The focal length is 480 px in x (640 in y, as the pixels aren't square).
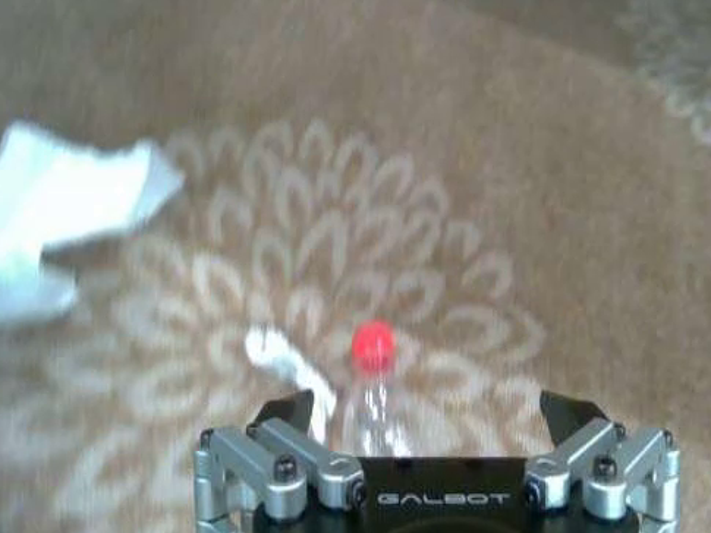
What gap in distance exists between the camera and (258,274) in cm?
41.9

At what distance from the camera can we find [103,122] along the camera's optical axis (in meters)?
0.484

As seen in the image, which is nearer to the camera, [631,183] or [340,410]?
[340,410]

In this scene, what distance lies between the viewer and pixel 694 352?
0.416 meters

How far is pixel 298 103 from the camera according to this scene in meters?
0.519

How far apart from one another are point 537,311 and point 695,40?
512 mm

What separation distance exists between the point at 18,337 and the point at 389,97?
37.8 cm

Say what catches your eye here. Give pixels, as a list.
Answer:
- clear bottle (365, 403)

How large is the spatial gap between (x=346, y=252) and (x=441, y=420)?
0.468ft

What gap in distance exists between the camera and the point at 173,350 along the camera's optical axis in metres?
0.382

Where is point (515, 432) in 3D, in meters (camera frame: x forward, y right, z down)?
(0.371, 0.129, 0.100)

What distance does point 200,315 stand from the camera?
1.305ft

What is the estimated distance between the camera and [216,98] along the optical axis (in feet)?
1.677

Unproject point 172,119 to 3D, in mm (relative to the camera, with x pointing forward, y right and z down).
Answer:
(493, -183, -112)

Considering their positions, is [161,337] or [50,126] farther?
[50,126]

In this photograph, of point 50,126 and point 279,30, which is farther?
point 279,30

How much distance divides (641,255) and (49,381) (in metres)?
0.533

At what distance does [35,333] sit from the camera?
381mm
